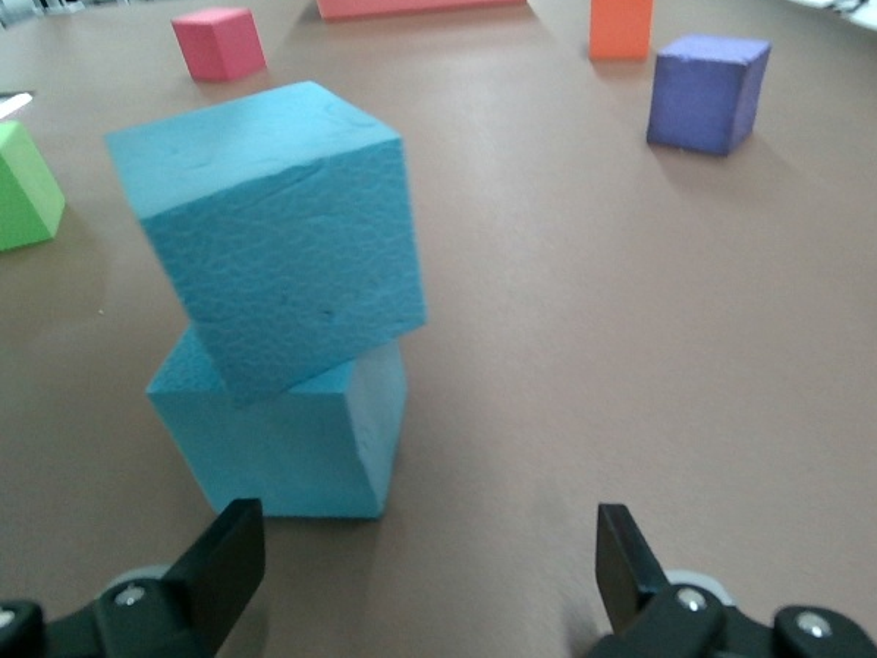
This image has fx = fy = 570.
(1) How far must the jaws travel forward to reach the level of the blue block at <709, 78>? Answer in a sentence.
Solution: The gripper's remaining advance to be level with the blue block at <709, 78> is 8.8 in.
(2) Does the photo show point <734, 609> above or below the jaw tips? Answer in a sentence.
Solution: Point <734, 609> appears below the jaw tips in the photo.
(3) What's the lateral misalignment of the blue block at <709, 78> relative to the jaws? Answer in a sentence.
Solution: Measured left/right from the fingertips, the blue block at <709, 78> sits 6.5 in to the right.
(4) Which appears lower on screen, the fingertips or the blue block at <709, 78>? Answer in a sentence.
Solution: The fingertips are lower in the shot.
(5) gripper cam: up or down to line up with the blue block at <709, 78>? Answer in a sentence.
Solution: To point right at the blue block at <709, 78>, the image-frame shift for the gripper is up.
